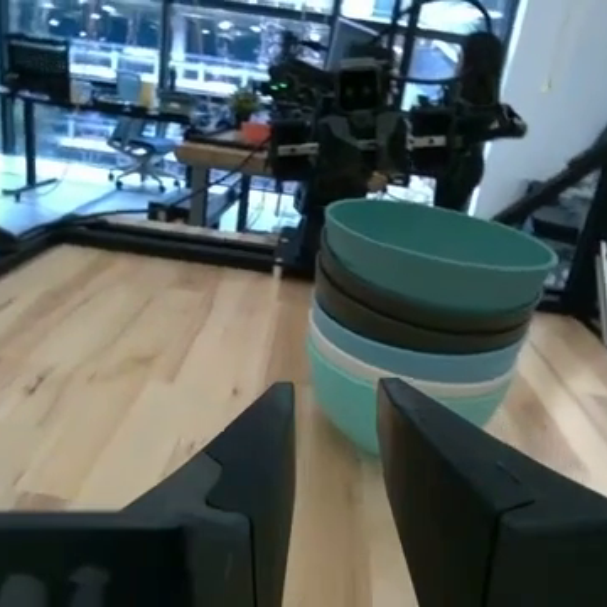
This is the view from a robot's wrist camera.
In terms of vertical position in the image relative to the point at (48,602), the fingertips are further up.
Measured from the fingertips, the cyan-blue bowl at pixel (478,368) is 24.1 cm away.
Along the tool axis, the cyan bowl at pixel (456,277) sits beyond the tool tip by 18.9 cm.
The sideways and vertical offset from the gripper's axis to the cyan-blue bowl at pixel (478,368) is 10.5 cm right and 8.9 cm down.
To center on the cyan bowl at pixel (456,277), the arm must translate right.
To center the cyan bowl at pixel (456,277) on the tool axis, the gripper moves 8.3 cm right and 3.0 cm down.
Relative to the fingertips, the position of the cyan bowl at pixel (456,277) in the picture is higher.
